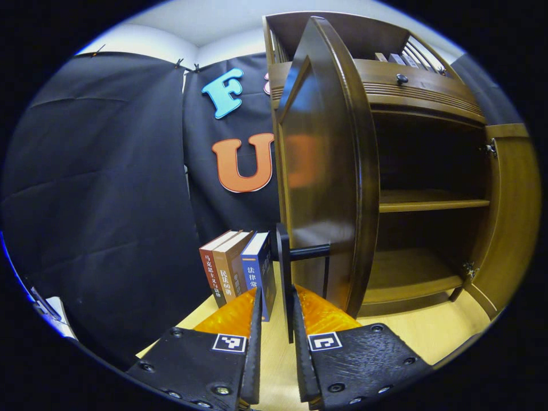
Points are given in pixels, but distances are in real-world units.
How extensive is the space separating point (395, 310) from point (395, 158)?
0.547m

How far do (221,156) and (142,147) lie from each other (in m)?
0.374

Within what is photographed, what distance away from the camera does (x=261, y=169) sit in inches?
31.54

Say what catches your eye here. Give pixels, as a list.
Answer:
- dark brown wooden shoe cabinet (428, 97)

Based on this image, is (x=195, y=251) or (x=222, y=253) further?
(x=195, y=251)

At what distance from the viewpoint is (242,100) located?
0.736 metres

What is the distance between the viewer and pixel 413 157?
485mm

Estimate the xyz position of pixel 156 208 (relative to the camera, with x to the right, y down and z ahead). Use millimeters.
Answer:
(-487, 13, 646)

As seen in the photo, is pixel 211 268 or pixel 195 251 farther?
pixel 195 251

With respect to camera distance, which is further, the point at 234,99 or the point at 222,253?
the point at 234,99

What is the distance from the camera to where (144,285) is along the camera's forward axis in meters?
0.560

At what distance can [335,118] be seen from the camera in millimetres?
105

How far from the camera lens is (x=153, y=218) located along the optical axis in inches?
24.93

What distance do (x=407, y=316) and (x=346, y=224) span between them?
1.671ft

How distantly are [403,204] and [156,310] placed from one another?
1.019 metres

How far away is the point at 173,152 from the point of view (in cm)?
69.4

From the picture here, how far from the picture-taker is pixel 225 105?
0.749 metres

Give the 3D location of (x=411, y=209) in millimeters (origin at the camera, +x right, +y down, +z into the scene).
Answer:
(262, 7, 277)
